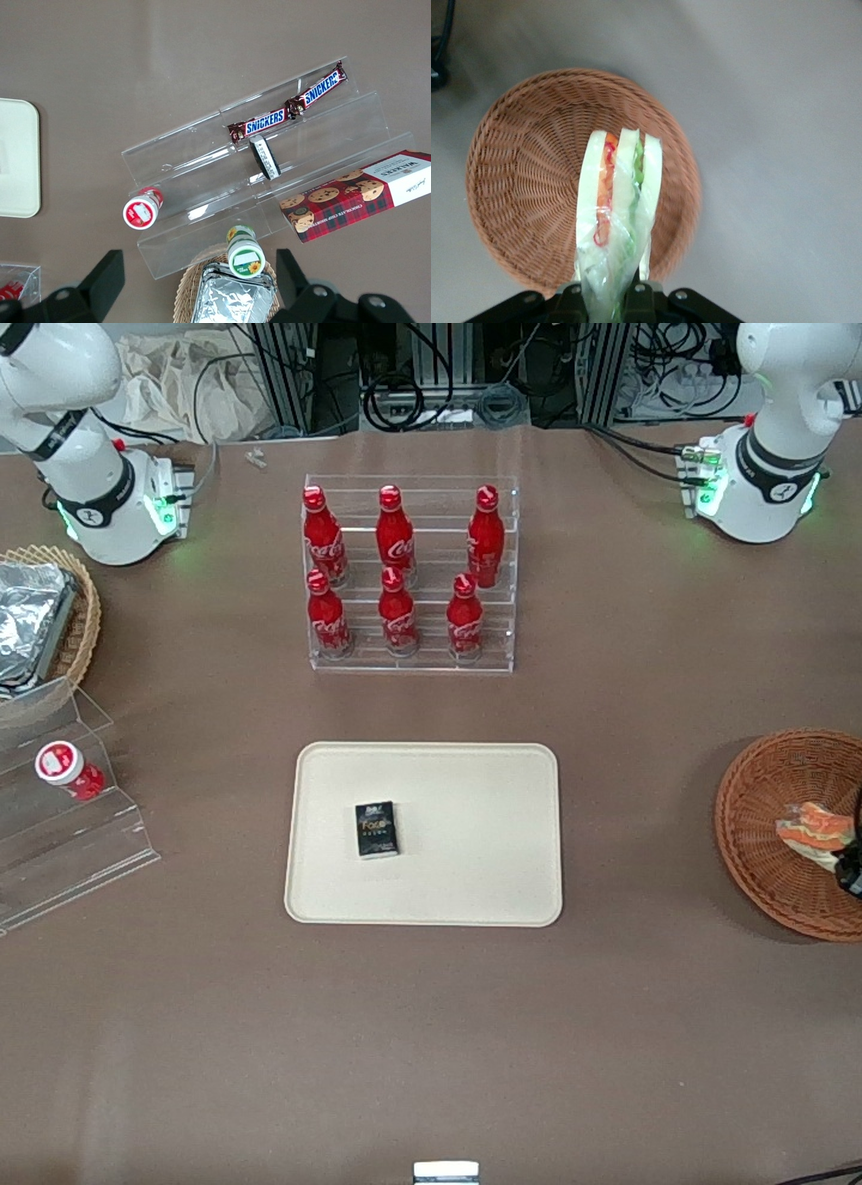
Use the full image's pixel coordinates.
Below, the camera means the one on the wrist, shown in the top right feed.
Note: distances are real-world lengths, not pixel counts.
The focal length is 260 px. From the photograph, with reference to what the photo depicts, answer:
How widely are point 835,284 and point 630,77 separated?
38.3 cm

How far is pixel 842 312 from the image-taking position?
34.5 centimetres

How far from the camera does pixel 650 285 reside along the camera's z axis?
11.8 centimetres

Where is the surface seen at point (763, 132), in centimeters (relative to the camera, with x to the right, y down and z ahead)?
(14.7, -4.1, 33.1)

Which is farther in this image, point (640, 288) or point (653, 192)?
point (653, 192)

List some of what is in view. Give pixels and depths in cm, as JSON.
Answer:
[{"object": "sandwich", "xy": [616, 209], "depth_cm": 13.1}, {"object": "basket", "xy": [519, 175], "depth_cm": 36.3}]

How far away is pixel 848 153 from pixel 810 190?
0.06 m

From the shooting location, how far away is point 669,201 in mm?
331

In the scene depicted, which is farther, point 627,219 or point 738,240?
point 738,240

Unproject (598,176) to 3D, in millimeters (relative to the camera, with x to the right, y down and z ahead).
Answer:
(-26, 6, 138)

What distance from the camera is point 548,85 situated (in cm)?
30.5

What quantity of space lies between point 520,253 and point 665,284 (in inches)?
8.09

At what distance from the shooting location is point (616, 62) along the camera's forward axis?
1.116 ft

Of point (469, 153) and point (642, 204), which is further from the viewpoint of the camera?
point (469, 153)

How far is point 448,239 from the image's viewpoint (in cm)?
40.0

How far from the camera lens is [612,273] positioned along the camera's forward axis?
0.12 m

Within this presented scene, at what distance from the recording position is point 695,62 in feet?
1.08

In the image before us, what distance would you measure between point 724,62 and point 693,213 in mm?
192
